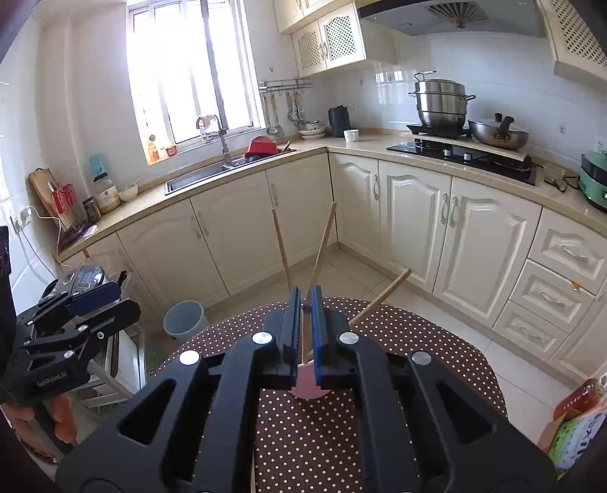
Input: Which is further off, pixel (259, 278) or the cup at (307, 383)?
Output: Pixel (259, 278).
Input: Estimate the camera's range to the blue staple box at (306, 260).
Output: I don't see a blue staple box.
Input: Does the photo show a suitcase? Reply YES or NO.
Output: NO.
